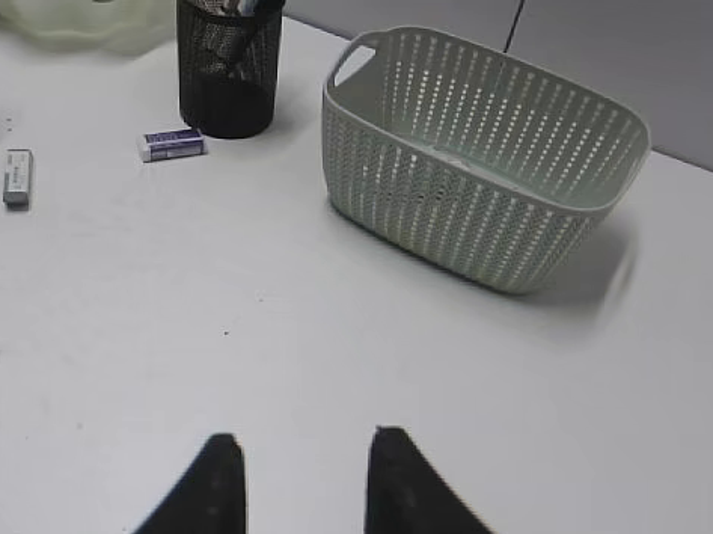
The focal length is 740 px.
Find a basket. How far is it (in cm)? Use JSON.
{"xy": [484, 156], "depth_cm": 58.9}
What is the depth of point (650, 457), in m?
0.431
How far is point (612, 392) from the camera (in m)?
0.459
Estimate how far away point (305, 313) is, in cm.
47.5
